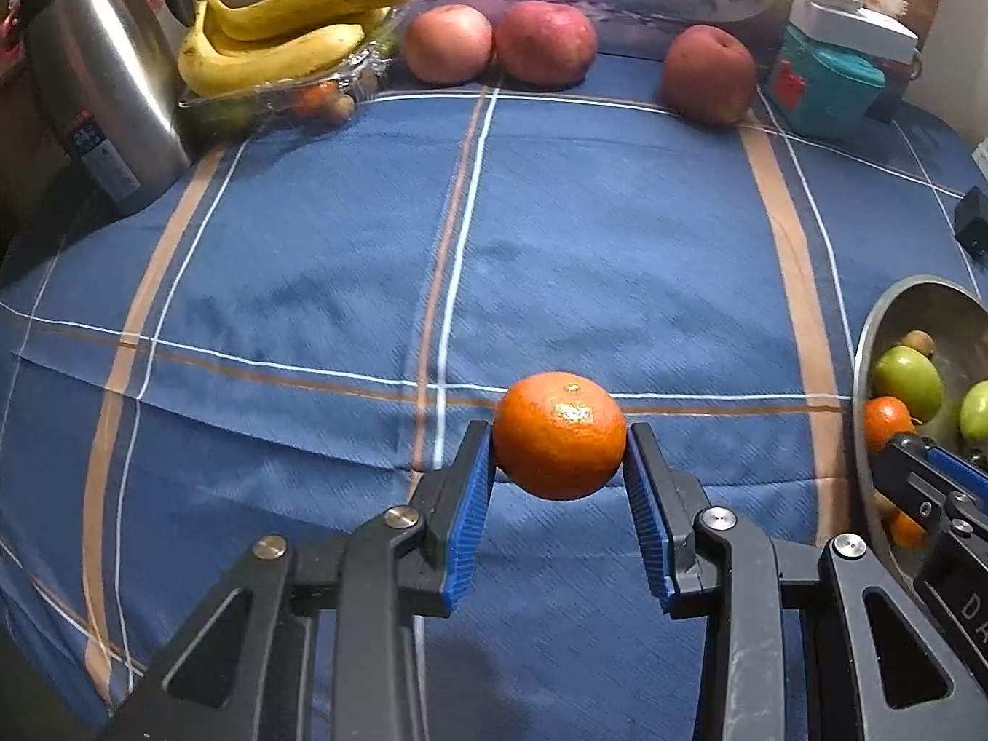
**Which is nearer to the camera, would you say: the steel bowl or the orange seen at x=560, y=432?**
the orange

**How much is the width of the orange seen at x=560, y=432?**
~3.4 cm

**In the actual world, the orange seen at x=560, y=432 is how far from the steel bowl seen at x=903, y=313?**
~26.2 cm

